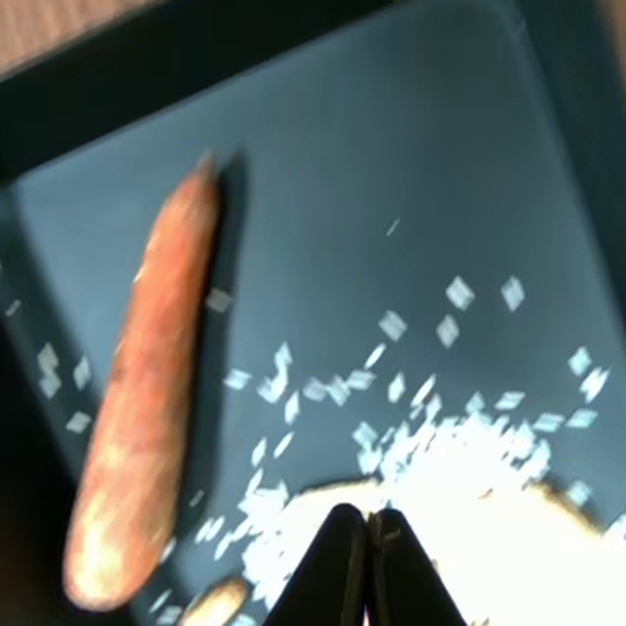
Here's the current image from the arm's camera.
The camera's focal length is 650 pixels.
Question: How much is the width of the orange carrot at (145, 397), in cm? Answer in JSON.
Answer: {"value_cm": 2.2}

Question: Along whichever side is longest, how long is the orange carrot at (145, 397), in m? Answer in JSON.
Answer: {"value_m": 0.132}

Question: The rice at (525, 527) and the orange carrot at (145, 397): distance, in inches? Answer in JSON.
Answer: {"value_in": 4.4}

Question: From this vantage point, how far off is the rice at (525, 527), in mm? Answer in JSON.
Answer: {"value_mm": 180}

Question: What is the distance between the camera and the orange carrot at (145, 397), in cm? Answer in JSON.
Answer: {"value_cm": 17.8}

